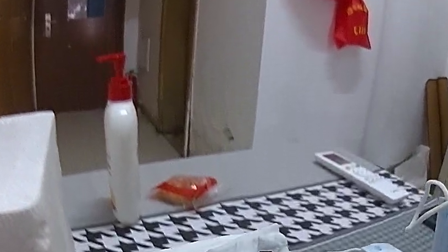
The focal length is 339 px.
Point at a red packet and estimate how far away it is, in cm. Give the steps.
Pixel: (187, 187)
Opposite edges: (152, 190), (209, 193)
Size in the image = √((209 - 152)² + (193 - 190)²) = 57 px
Actual size ≈ 8.0 cm
Depth = focal length × actual size / size in the image = 339 × 8.0 / 57 = 47.6 cm
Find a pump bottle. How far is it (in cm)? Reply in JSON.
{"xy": [122, 154], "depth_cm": 35.6}
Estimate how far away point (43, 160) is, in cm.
16.5
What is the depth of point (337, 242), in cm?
39.6
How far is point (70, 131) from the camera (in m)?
2.833
